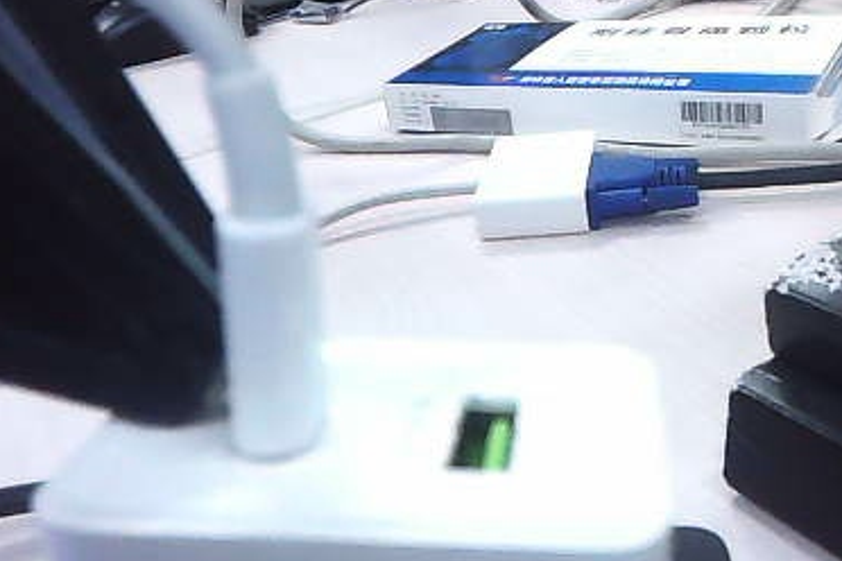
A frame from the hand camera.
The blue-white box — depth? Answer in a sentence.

The camera is 0.416 metres from the blue-white box.

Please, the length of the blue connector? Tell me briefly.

Best guess, 0.037 metres.

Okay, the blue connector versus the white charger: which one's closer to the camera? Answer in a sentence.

The nearer one is the white charger.

